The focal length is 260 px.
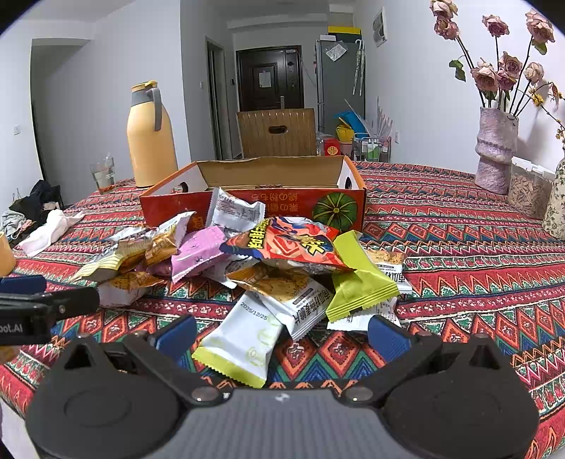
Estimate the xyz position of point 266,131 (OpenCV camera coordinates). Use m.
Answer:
(-0.086, -0.617, 1.210)

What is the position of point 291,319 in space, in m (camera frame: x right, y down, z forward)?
(0.006, 0.047, 0.188)

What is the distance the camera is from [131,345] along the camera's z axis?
7.4 centimetres

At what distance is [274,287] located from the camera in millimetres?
219

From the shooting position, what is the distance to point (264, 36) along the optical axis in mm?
3519

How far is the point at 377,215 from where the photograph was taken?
417 mm

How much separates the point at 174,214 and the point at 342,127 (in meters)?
2.65

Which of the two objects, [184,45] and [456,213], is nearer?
[456,213]

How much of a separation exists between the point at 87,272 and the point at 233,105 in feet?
15.72

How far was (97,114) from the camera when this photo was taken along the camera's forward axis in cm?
238.8

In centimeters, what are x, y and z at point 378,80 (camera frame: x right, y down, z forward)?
(91.7, -168.6, 201.6)

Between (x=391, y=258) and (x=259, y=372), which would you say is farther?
(x=391, y=258)

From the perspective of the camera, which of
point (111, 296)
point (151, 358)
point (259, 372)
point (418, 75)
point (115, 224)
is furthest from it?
point (418, 75)

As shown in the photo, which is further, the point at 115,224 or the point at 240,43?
the point at 240,43

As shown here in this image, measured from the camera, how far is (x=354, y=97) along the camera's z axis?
103.92 inches

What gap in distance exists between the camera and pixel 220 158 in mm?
3793

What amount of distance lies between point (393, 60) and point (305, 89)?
3043 millimetres

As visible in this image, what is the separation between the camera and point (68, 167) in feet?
9.11

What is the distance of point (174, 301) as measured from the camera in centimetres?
25.9

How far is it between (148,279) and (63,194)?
4.45 meters

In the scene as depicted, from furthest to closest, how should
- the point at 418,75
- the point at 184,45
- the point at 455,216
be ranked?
the point at 184,45 → the point at 418,75 → the point at 455,216

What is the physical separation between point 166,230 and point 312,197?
191 mm

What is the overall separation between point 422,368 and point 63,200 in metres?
4.77
